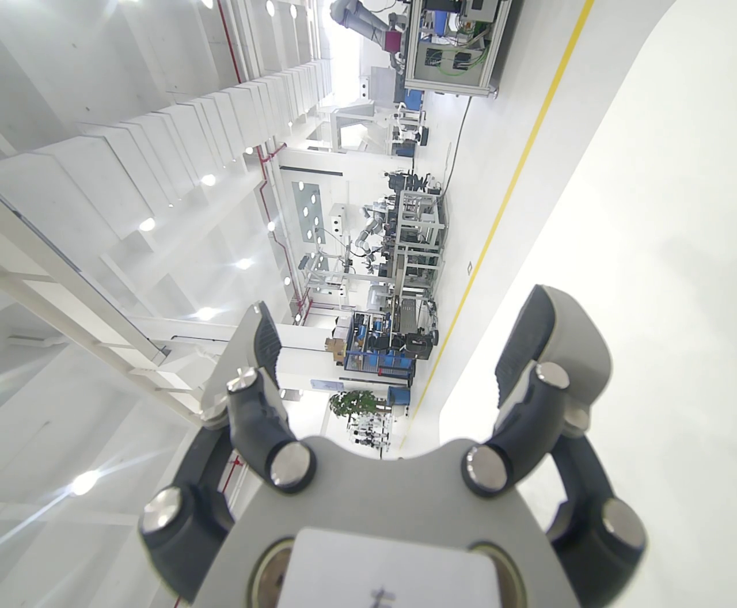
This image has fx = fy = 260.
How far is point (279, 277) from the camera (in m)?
6.52
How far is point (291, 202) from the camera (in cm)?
618.8
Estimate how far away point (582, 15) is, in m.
1.40
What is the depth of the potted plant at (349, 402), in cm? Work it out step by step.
True size: about 116.3 cm
Opposite edges: (330, 405), (380, 398)
Size in pixels = sqrt((380 - 330)^2 + (405 - 398)^2) = 50 px
Distance = focal length * true size / size in pixels = 260 * 116.3 / 50 = 604.8 cm
